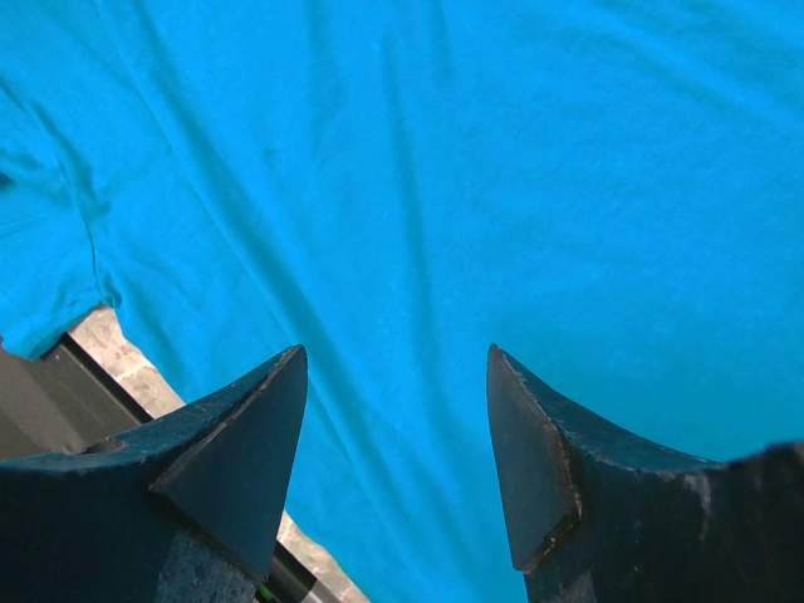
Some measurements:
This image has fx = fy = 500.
Someone who gets it wrong says the sleeve at <48, 283> is on which side of the gripper in the camera view, left or right?
right
Would you be wrong to say the sleeve at <48, 283> is in neither the centre nor the right of the picture?
no
